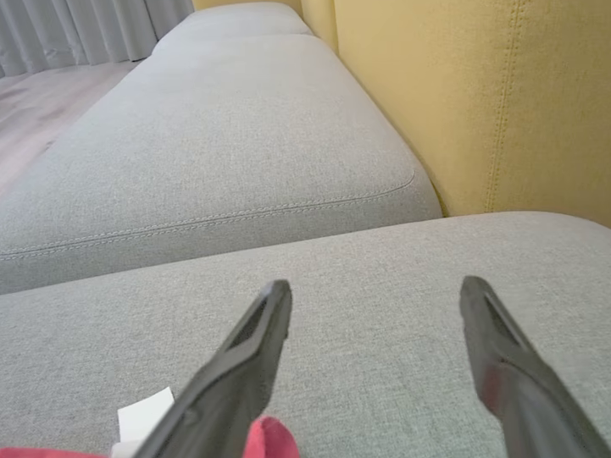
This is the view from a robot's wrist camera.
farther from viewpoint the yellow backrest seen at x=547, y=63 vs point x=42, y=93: point x=42, y=93
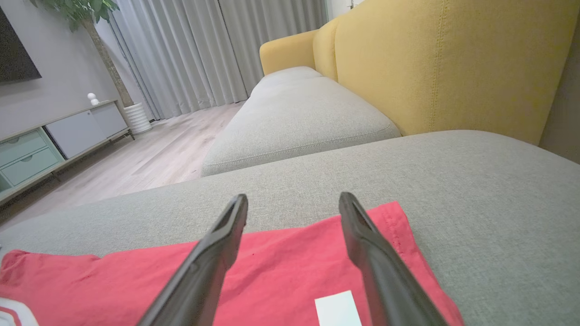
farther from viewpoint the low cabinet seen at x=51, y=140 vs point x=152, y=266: the low cabinet seen at x=51, y=140
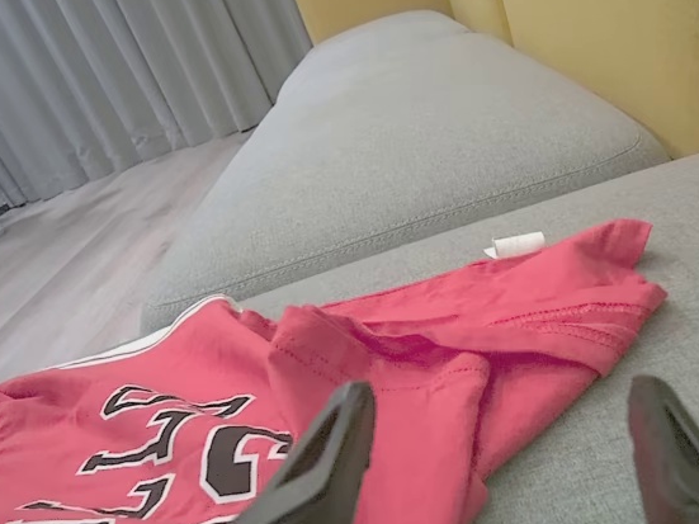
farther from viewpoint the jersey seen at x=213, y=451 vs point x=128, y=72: point x=128, y=72
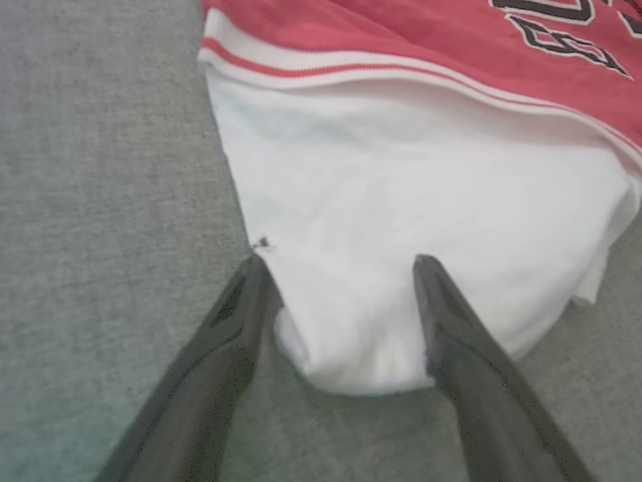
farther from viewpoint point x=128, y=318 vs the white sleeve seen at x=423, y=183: the white sleeve seen at x=423, y=183
